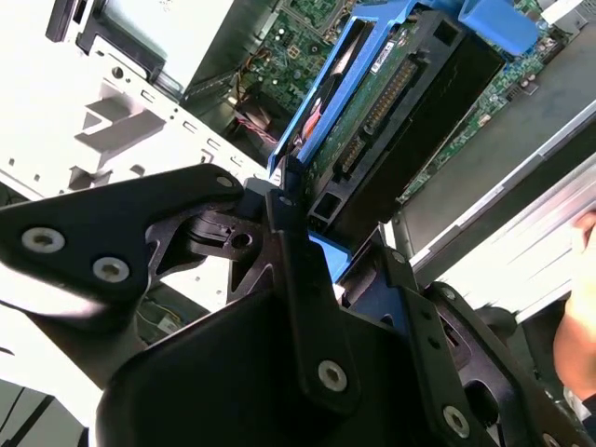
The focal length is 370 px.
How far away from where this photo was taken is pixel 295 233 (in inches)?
4.06

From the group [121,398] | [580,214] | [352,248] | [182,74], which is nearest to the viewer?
[121,398]

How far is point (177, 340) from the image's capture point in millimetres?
67

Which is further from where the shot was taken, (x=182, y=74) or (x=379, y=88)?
(x=182, y=74)

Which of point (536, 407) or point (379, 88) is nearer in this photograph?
point (536, 407)

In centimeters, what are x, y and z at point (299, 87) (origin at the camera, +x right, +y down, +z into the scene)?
(0.3, -14.8, 40.6)

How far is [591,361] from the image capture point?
1.833 ft

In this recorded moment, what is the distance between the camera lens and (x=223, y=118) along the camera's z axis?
0.351 m

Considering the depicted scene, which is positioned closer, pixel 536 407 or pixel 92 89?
pixel 536 407

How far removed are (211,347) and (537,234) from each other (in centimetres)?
51.5

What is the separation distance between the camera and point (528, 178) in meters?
0.265

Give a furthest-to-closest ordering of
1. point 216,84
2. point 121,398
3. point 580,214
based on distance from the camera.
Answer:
1. point 580,214
2. point 216,84
3. point 121,398

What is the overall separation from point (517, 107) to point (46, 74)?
21.49 inches

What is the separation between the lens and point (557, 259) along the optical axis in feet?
1.576

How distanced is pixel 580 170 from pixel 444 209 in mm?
197

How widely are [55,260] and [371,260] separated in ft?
0.318

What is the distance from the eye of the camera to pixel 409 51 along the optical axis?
0.110 metres

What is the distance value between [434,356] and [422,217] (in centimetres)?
33.4

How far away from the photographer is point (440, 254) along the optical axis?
0.304 metres

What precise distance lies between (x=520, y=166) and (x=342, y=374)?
0.262 meters

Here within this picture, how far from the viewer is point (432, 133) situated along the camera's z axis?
4.62 inches

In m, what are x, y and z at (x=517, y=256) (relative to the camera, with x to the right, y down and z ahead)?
(0.293, 0.047, 0.487)

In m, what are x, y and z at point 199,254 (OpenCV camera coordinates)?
(-0.028, 0.010, 0.108)
